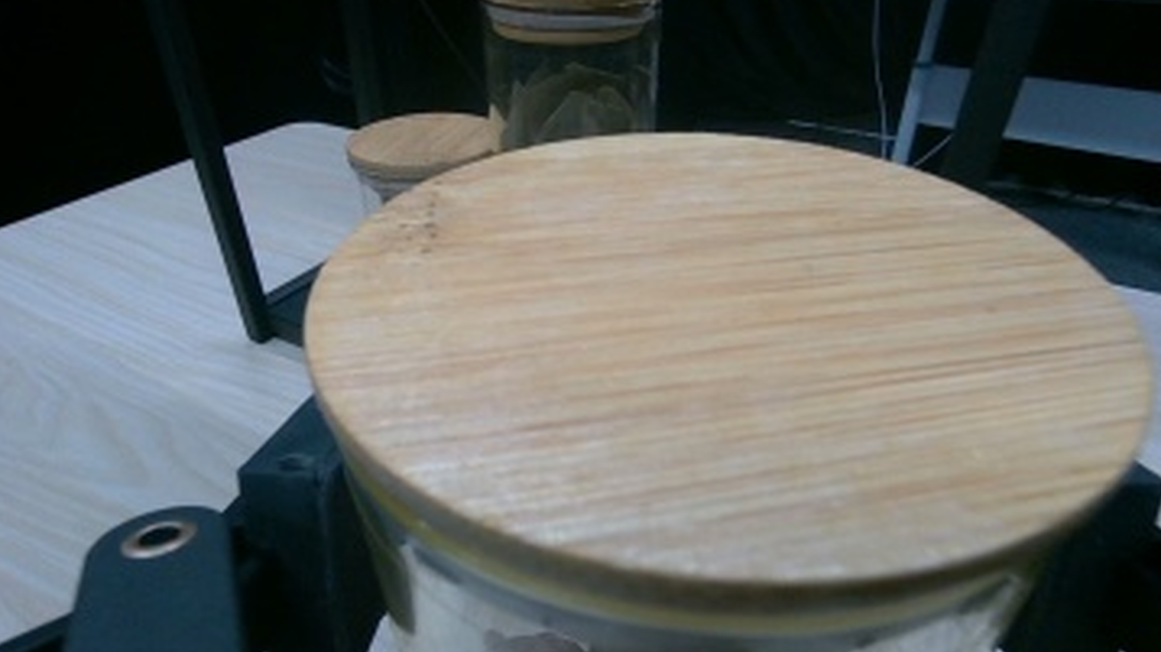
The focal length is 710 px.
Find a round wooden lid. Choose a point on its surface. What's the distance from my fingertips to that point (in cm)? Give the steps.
Where the fingertips would meet: pixel (654, 381), depth ≈ 11.2 cm
Round wooden lid: pixel (724, 355), depth ≈ 6.3 cm
Ahead = object depth - fingertip depth = 6.3 - 11.2 = -4.9 cm
Right of the fingertips ≈ 0.2 cm
Down from the fingertips ≈ -0.5 cm
Total distance = sqrt(ahead^2 + right^2 + down^2) = sqrt((-4.9)^2 + 0.2^2 + (-0.5)^2) = 4.9 cm
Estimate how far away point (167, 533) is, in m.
0.073
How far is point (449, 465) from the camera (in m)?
0.052
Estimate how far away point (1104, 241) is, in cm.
178.8
